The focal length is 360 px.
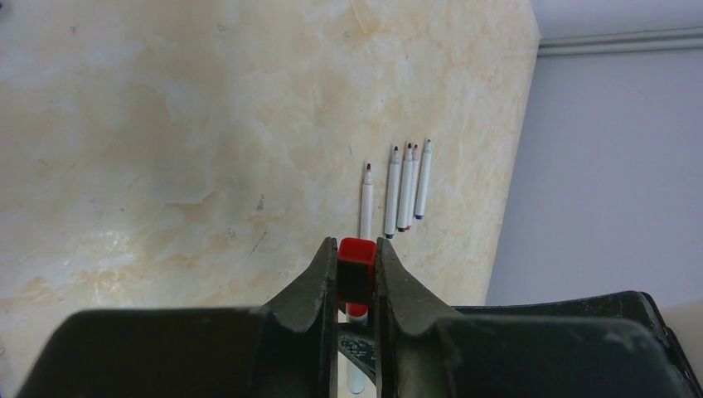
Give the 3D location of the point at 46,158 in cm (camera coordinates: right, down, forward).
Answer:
(-11.8, -1.5, 13.4)

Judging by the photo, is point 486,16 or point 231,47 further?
point 486,16

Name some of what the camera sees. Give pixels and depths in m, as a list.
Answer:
- red pen cap [357, 267]: 0.126 m

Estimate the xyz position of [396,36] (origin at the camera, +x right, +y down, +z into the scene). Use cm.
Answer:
(3.3, -13.9, 30.3)

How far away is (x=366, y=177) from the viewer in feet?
0.979

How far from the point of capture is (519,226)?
2.426 ft

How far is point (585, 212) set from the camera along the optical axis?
0.676m

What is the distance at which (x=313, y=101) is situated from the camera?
240mm

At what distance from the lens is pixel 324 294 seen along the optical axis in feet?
0.284

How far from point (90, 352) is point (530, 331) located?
0.129 ft

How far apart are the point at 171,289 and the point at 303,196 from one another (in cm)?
10.0

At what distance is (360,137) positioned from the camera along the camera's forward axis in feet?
0.945

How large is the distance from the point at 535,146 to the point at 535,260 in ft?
0.773

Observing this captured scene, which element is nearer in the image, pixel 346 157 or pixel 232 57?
pixel 232 57

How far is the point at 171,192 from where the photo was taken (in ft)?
0.571

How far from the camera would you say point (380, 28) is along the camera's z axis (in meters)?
0.283

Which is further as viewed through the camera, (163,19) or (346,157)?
(346,157)

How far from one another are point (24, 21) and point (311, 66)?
0.463 feet
